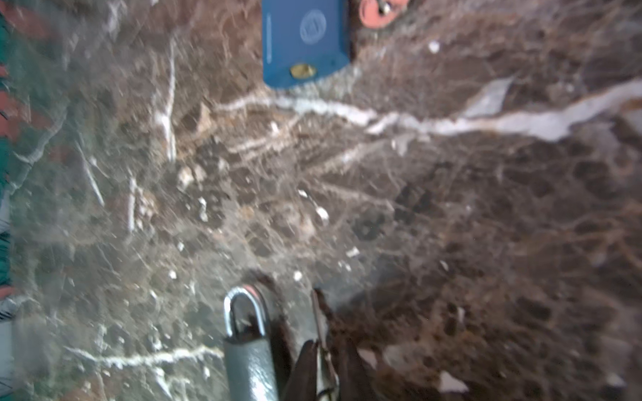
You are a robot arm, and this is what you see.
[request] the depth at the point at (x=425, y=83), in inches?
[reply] 3.3 in
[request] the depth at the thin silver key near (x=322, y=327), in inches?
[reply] 3.9 in
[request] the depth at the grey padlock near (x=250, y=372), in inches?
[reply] 4.1 in
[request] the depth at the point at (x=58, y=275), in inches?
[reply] 10.9 in
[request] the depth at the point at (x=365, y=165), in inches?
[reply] 3.7 in
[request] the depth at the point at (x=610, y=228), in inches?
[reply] 2.3 in
